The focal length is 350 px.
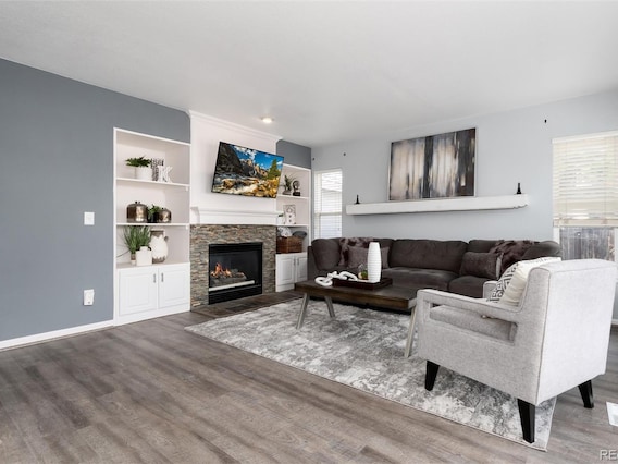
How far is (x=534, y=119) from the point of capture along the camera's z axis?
170 inches

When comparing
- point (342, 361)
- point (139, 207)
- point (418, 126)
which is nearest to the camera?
point (342, 361)

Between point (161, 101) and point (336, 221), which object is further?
point (336, 221)

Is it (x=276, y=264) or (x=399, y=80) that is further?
(x=276, y=264)

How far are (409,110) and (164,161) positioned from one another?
3409 mm

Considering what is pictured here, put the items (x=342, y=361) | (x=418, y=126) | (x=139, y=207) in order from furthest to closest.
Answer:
(x=418, y=126) > (x=139, y=207) > (x=342, y=361)

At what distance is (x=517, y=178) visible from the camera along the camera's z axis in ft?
14.6

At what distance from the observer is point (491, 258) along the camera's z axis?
417cm

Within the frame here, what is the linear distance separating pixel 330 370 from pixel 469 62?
294 centimetres

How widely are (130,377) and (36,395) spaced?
1.73 ft

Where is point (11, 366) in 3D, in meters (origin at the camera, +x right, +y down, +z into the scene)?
(-2.31, 1.05, 2.85)

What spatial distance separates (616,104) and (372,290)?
3457mm

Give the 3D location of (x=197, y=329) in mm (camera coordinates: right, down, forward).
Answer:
(-1169, 1025, 3783)

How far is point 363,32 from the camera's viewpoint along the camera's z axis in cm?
270

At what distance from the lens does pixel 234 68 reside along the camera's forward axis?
3376 millimetres

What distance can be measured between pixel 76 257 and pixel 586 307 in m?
4.33

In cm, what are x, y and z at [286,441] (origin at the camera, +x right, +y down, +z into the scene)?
(-11, 106, 179)

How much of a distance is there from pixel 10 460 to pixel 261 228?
425 centimetres

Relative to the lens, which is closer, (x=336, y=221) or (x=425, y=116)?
(x=425, y=116)

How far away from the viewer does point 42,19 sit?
8.78 feet

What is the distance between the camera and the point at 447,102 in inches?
169

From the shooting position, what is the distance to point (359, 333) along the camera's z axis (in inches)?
139

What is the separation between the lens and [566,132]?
161 inches
